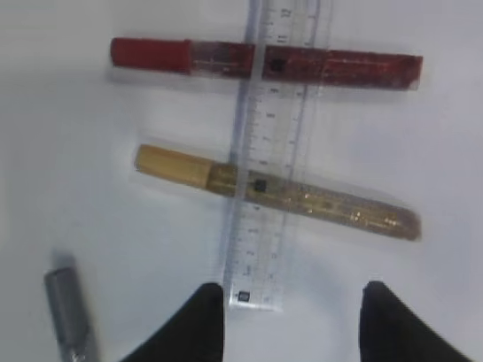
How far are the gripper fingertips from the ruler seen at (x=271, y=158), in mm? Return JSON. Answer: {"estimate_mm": 93}
